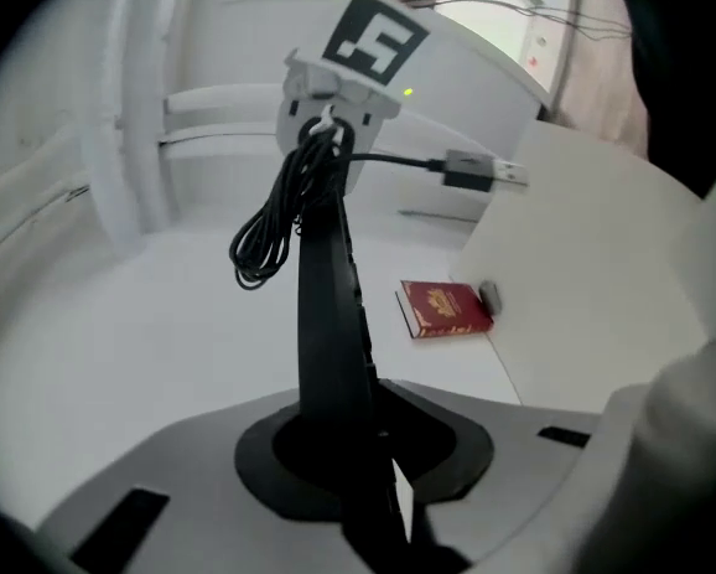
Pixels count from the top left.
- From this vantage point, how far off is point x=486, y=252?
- around 54 cm
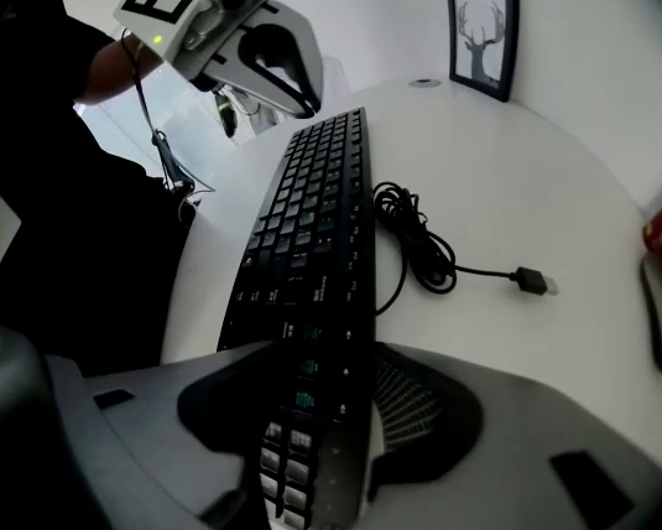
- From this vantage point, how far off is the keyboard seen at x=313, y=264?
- around 13 cm
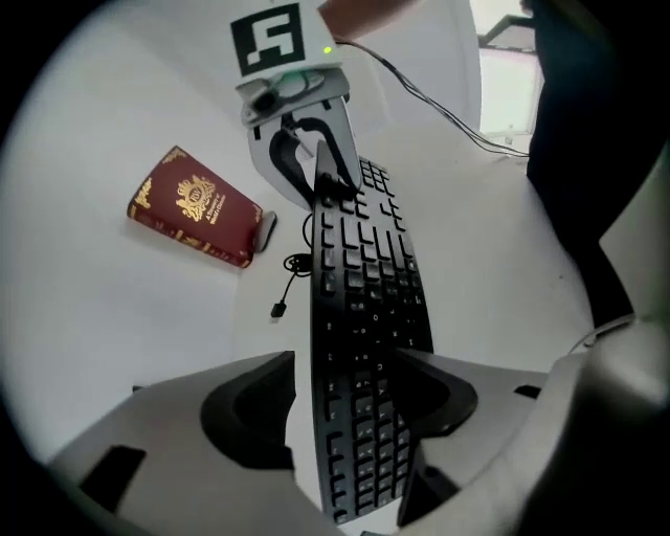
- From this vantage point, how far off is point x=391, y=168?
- around 24 cm
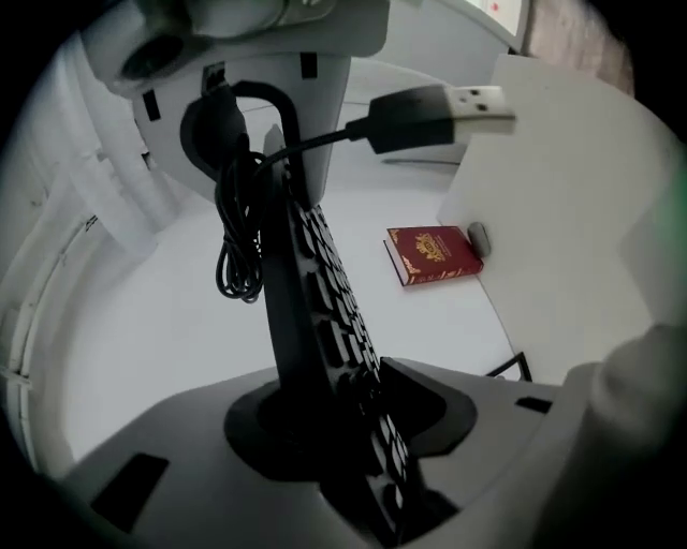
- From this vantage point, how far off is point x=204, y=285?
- around 42 cm
